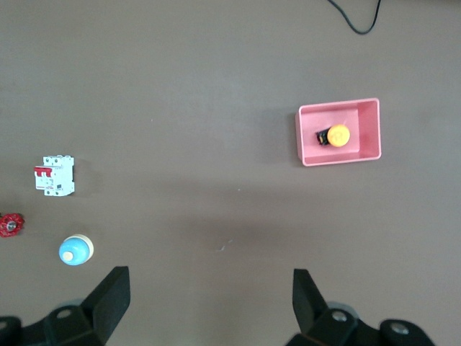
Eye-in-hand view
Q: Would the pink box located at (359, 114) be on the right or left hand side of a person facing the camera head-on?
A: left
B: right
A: A: left
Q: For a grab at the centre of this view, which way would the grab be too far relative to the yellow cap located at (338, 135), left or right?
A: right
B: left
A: B: left
